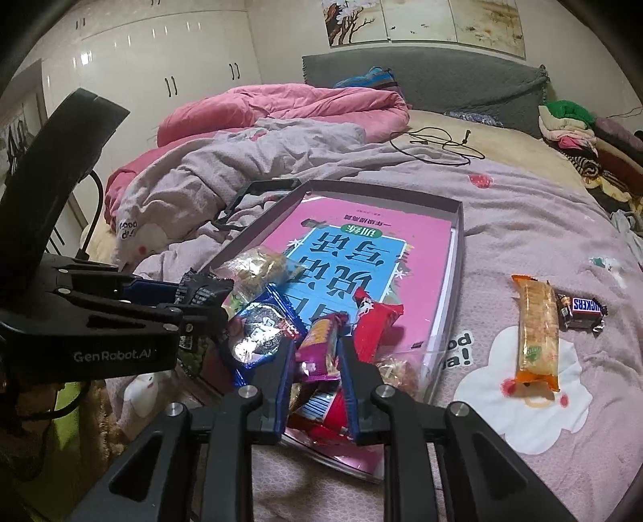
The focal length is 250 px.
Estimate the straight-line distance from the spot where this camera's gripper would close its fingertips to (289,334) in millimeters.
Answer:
48

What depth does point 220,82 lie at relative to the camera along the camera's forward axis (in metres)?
1.823

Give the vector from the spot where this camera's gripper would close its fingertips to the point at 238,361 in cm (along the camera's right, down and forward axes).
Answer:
(-5.7, 2.0, 3.1)

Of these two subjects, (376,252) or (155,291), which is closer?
(155,291)

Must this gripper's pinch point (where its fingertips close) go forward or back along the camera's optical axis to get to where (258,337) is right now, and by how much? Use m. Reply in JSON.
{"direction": "forward", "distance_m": 0.041}

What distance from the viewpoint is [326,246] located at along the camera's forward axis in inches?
10.94

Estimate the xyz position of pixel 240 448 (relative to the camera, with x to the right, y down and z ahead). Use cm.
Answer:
(-2.2, 4.6, 5.4)

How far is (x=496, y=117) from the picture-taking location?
3.808 ft

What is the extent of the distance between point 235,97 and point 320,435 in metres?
0.966

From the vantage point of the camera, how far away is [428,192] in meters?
0.331

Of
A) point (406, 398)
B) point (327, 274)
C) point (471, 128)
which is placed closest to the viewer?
point (406, 398)

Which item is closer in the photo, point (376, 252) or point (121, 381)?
point (121, 381)

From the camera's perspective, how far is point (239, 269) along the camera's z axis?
0.219m

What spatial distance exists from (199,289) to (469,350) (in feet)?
0.673

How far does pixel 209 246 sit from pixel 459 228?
328mm

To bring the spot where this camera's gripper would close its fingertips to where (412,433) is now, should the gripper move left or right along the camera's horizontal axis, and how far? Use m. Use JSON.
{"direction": "right", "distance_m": 0.026}

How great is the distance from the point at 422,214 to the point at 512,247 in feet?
0.418

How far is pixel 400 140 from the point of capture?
2.205 feet

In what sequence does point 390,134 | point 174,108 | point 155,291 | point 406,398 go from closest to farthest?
1. point 406,398
2. point 155,291
3. point 390,134
4. point 174,108

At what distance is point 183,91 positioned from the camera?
1556mm

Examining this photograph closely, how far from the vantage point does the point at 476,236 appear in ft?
0.851

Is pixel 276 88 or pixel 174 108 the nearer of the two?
pixel 276 88

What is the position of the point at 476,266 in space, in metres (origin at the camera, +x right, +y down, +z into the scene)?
(0.167, -0.015, 0.223)

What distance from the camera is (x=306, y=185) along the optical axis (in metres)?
0.353

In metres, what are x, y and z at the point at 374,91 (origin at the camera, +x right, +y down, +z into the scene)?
(0.226, -0.773, 0.770)

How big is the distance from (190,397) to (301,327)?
0.113 metres

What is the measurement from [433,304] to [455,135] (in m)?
0.941
